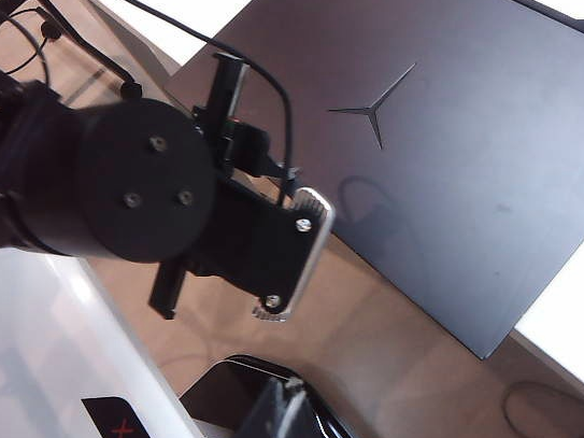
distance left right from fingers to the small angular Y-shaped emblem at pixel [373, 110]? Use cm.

Right by 4.0cm.

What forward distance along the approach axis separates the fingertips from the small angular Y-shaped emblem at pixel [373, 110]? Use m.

0.305m.

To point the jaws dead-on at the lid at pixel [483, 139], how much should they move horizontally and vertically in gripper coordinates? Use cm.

Right by 11.8cm, then down by 7.4cm.

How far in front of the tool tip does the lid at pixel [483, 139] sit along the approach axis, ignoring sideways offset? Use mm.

266mm.

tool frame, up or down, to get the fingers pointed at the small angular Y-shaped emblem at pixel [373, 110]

Down.

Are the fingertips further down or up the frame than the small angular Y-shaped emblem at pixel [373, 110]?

Down.

